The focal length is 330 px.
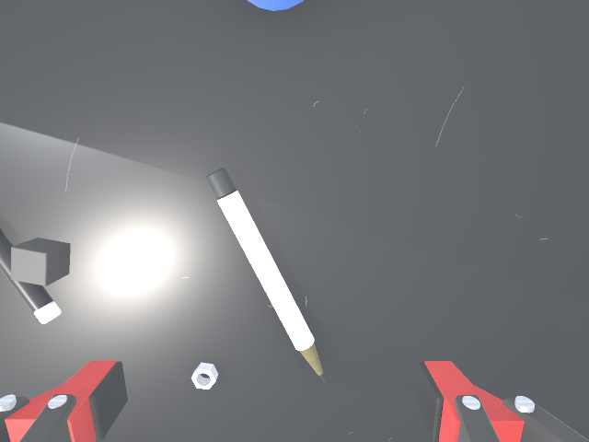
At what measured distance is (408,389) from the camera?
8.04 inches

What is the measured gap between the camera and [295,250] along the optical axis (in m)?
0.187

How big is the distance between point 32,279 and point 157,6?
0.500ft

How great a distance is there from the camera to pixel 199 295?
19.4 centimetres

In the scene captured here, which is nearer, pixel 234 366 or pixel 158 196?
pixel 158 196

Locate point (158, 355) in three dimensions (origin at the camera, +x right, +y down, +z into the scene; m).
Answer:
(-0.083, 0.082, 0.204)

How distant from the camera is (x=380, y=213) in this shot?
0.595 feet

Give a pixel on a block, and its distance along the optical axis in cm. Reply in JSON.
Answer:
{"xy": [40, 261], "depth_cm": 17.3}

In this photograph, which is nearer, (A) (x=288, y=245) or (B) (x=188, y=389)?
(A) (x=288, y=245)

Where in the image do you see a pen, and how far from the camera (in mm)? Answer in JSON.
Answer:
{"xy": [27, 290], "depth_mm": 185}

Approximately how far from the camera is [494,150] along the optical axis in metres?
0.173

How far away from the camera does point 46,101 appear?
173 mm

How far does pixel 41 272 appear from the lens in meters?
0.174

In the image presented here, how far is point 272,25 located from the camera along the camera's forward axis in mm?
163

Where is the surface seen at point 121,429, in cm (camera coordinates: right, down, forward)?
(-11.1, 13.5, 21.6)

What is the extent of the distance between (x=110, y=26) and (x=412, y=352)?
23.9cm

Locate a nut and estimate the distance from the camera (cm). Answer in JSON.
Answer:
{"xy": [202, 380], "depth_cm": 20.3}

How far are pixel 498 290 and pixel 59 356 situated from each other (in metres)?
0.264

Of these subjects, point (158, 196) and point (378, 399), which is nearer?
point (158, 196)

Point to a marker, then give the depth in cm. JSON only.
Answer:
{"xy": [264, 265], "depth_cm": 17.7}

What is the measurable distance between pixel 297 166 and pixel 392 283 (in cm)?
8.5
